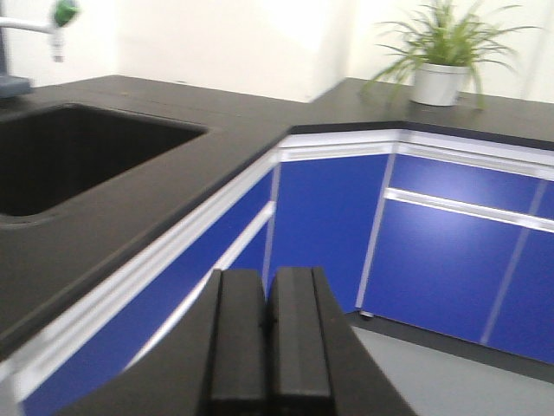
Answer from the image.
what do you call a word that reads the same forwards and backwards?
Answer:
it's called a palindrome.
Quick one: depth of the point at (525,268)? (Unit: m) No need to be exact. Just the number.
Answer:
1.2
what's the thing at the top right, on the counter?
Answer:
a leafy green potted plant
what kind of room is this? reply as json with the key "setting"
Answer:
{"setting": "kitchen"}
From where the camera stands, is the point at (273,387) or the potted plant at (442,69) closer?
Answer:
point at (273,387)
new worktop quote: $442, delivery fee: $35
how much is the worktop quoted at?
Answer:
the worktop is quoted at $442.
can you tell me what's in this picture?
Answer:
it's a kitchen with dark countertops, blue cabinets with white trim, a dark sink on the left and a leafy plant in a white pot, with a dark gripper at the bottom.
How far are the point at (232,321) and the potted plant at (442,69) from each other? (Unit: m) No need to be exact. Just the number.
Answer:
1.4
